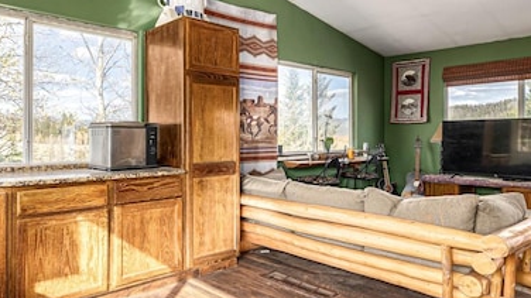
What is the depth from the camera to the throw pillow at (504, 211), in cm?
261.3
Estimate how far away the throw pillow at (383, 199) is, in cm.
300.8
